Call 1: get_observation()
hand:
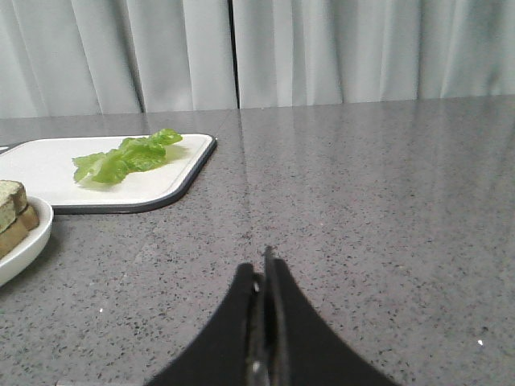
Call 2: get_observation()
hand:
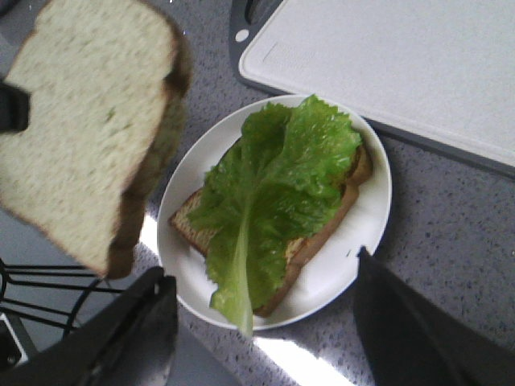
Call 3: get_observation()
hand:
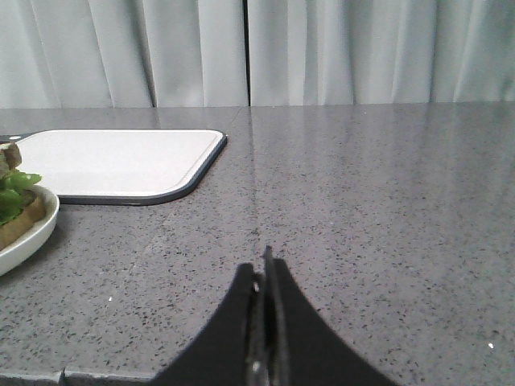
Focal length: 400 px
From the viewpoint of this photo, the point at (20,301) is 26.3 cm away.
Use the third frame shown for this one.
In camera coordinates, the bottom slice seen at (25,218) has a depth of 34.1 cm.
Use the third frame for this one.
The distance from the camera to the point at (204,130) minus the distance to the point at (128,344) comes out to 38.2 cm.
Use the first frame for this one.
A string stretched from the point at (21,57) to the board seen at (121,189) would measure 52.7 cm.
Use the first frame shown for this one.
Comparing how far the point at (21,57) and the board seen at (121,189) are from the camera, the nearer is the board seen at (121,189).
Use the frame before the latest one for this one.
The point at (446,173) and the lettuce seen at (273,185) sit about 11.0 cm from each other.
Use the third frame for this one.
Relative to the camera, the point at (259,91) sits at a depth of 77.4 cm.
